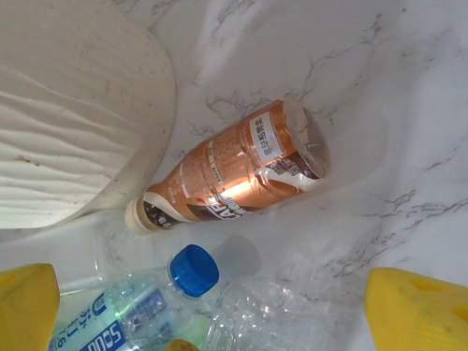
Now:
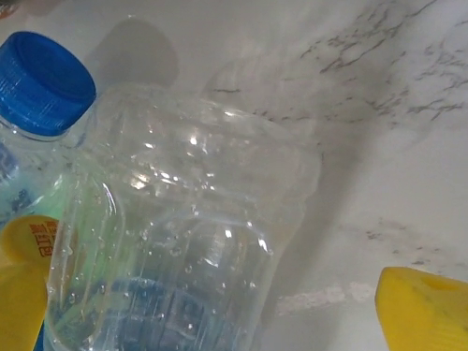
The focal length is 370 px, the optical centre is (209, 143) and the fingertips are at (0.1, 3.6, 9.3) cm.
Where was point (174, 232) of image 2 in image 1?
out of view
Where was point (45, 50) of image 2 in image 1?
[199, 254]
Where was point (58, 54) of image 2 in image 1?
[204, 256]
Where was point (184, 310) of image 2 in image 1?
out of view
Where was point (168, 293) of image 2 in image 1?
out of view
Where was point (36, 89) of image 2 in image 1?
[193, 274]
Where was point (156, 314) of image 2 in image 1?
out of view
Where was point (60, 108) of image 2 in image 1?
[203, 285]
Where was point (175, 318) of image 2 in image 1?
out of view
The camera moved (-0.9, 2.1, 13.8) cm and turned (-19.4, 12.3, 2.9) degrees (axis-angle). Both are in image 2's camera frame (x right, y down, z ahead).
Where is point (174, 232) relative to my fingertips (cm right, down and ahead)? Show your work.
Same point in image 1: out of view, so can't triangulate
Depth by eye ≈ 13.7 cm
Right of the camera = (x - centre x) * depth / focal length = (174 - 209) * 13.7 / 370 = -1.3 cm
Down from the camera = (y - centre y) * depth / focal length = (232 - 143) * 13.7 / 370 = 3.3 cm
Offset = (right, down, depth) - fingertips = (-1.3, 3.3, 13.7) - (0.1, 3.6, 9.3) = (-1.4, -0.3, 4.4) cm
Between the fingers? no
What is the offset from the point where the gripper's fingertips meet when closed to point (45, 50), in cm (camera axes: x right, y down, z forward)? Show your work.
Same point in image 1: (199, 254)
Lens distortion: small
With the camera's turn undone = (199, 254) rotated by (19.4, -12.3, -2.9) degrees = (122, 129)
Parallax in y = 129 - 50 = 79 px
Pixels from centre = 129 - 143 = -14 px
Depth = (focal length * move down - pixels from centre * move ahead) / parallax = (370 * 2.1 - (-14) * 13.8) / 79 = (777 - (-193.2)) / 79 = 970.2 / 79 = 12.3 cm
Right of the camera = (x - centre x) * depth / focal length = (45 - 209) * 12.3 / 370 = -5.5 cm
Down from the camera = (y - centre y) * depth / focal length = (50 - 143) * 12.3 / 370 = -3.1 cm
Offset = (right, down, depth) - fingertips = (-5.5, -3.1, 12.3) - (0.1, 3.6, 9.3) = (-5.6, -6.7, 3.0) cm
Between the fingers? no
